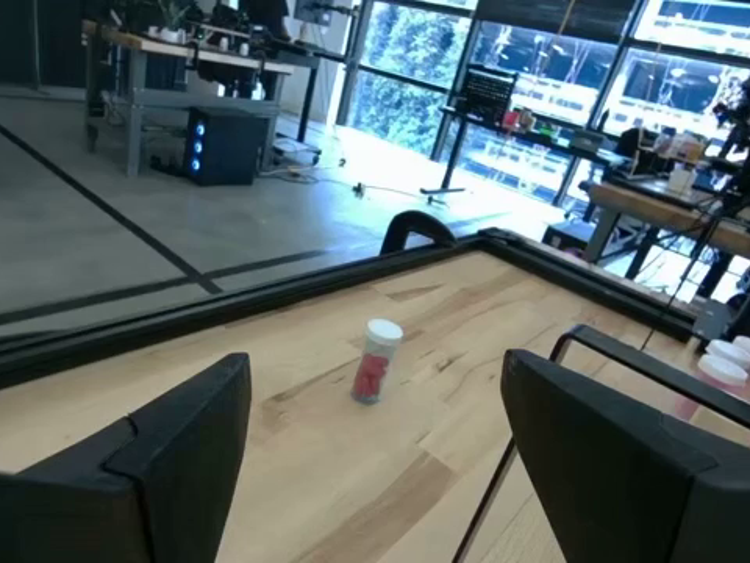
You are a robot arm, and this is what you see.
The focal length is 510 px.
Query: Would the centre of the photo get closer to the small white cap seen at 716,366 if the small white cap seen at 716,366 were nudged slightly leftward?
Result: yes
Query: Would at least one of these be false in the camera view: 'the small white cap seen at 716,366 is right of the gripper', 'the gripper is left of the small white cap seen at 716,366'?
Result: no
